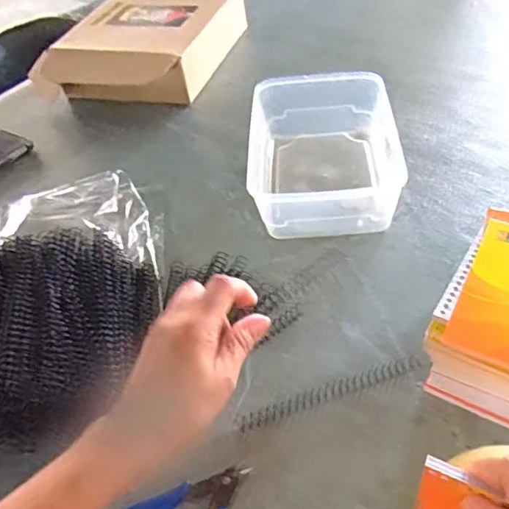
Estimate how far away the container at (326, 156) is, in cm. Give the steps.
Opposite edges: (328, 73), (328, 236)
Physical size ≈ 18.6 cm
Apparent size = 236 − 73 = 163 px
Focal length ≈ 550 px
Depth = focal length × physical size ÷ apparent size = 550 × 18.6 ÷ 163 = 62.8 cm
